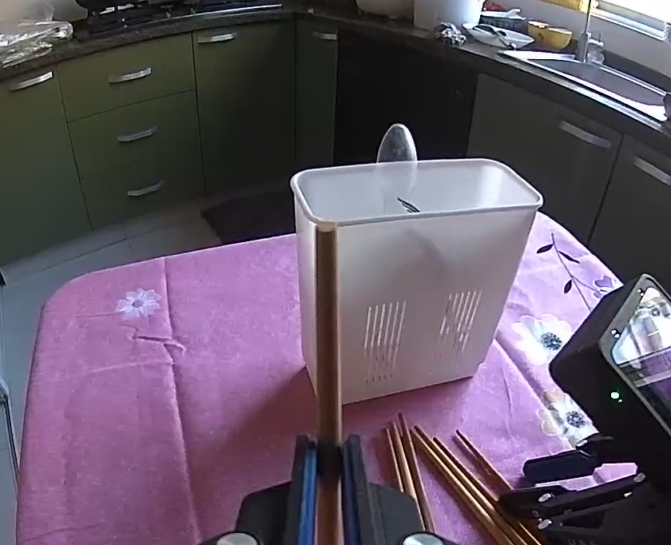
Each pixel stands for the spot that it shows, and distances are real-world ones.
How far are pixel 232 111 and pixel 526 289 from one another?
154.2 centimetres

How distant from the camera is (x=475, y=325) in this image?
12.93 inches

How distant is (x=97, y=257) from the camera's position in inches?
67.07

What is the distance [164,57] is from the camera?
149.9cm

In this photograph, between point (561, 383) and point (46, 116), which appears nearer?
point (561, 383)

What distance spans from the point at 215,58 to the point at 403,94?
714mm

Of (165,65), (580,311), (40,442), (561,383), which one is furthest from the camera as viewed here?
(165,65)

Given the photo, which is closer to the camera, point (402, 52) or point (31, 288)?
point (402, 52)

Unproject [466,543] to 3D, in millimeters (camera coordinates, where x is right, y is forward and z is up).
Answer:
(82, 260, -163)

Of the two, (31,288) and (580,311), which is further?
(31,288)

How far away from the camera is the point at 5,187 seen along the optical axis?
1.400 metres

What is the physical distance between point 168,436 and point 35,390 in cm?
13.2

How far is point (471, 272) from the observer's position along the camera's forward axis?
0.291 metres

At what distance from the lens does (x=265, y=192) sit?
204.4cm

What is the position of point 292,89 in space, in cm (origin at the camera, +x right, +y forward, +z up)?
(-16.4, 184.4, 72.4)

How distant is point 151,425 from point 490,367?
26.7 centimetres

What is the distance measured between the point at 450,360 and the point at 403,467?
8.7 centimetres

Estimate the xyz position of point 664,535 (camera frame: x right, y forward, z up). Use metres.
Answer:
(0.137, 0.147, -0.102)

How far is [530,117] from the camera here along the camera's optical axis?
39.61 inches

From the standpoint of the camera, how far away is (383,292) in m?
0.283

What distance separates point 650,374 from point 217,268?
1.292ft

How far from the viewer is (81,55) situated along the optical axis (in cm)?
133.0

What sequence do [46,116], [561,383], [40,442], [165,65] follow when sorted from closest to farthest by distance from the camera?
1. [561,383]
2. [40,442]
3. [46,116]
4. [165,65]
